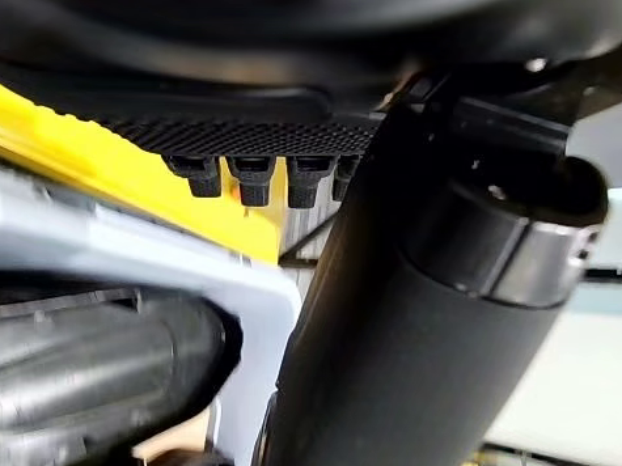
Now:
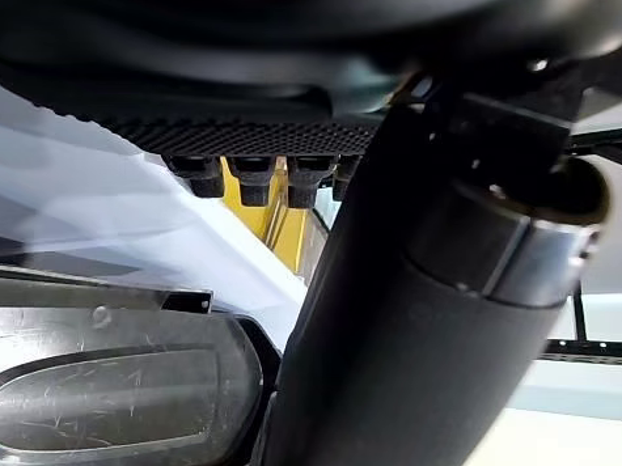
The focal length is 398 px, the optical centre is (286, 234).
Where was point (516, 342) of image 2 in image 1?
on the gripper
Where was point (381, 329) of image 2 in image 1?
on the gripper
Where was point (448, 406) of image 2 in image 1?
on the gripper
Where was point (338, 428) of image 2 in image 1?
on the gripper
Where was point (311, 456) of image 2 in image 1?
on the gripper
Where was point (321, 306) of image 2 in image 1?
on the gripper
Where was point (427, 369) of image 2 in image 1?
on the gripper
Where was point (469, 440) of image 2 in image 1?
on the gripper
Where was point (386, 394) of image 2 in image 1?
on the gripper
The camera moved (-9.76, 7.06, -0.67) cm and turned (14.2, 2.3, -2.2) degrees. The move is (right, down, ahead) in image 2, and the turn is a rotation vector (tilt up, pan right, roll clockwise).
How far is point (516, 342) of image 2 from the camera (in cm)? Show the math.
Same point in image 1: it moves with the camera, so can't triangulate
Depth by eye ~ 6.1 cm
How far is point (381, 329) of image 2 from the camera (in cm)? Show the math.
Same point in image 1: it moves with the camera, so can't triangulate
Depth by eye ~ 6.4 cm
